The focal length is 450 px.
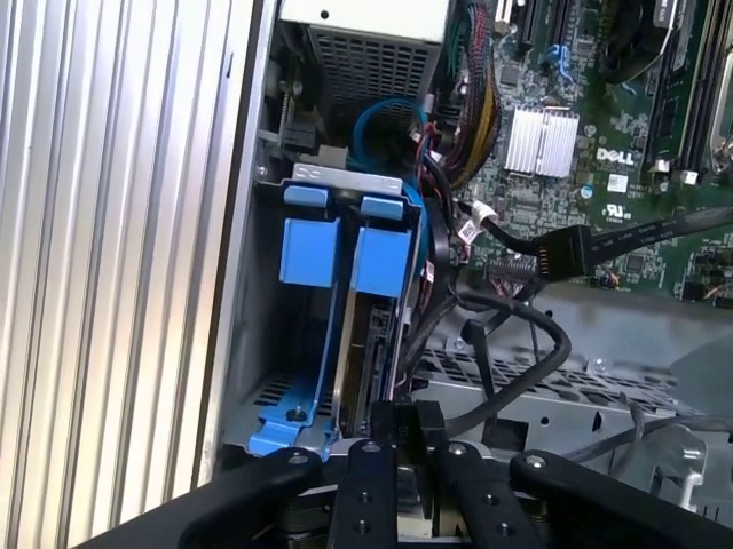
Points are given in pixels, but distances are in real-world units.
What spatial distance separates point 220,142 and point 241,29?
8.5 cm

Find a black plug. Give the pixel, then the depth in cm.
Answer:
(410, 426), 15.0 cm

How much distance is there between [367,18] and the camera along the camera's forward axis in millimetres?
167

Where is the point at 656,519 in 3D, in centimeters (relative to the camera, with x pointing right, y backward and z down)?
(5.5, -8.5, 4.6)

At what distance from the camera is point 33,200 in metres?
0.340

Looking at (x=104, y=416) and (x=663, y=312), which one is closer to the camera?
(x=663, y=312)

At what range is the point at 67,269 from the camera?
34.4 cm

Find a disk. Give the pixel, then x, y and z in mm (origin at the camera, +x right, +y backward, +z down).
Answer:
(369, 355), at (1, -191, 32)

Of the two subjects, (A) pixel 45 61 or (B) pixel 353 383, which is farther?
(A) pixel 45 61

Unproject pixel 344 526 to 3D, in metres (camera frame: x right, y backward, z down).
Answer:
(-0.004, -0.079, 0.044)

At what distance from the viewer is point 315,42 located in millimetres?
181

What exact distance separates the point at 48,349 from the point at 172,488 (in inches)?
5.73

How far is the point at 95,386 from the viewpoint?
0.350 m

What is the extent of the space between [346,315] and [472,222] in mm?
90

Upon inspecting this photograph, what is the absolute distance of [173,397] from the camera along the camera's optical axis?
350 millimetres

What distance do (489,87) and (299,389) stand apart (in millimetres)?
195

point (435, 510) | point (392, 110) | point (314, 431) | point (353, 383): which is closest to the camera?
point (435, 510)

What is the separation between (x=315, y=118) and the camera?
21.4 cm

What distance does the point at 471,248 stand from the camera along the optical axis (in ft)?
1.015
